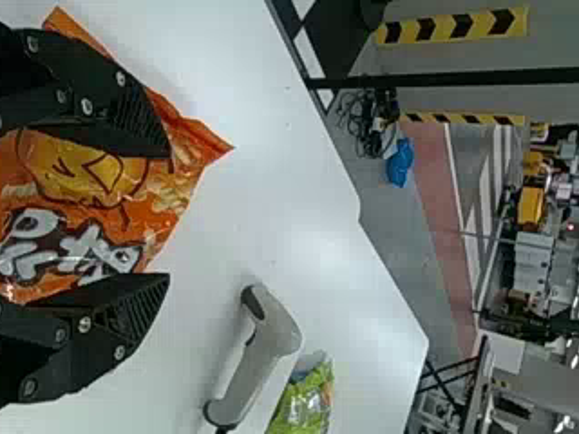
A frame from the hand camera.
what is distance between the handheld scanner near x=275, y=331 and the point at x=574, y=275
=> approximately 10.73 metres
Give me the range from the camera to the handheld scanner near x=275, y=331.
=> approximately 0.46 metres
Is the point at x=250, y=20 located more distant from the camera compared to the point at x=384, y=234? Reply YES or NO.
=> NO
Which has the larger depth value, the point at x=447, y=344 or the point at x=507, y=161?
=> the point at x=507, y=161
How far is the point at x=136, y=382 away from the point at x=447, y=344?
=> approximately 5.94 metres
Identify the one closer to the camera: the point at x=574, y=275 or the point at x=136, y=382.
=> the point at x=136, y=382
What's the camera's distance to the point at x=286, y=67?
=> approximately 0.49 metres
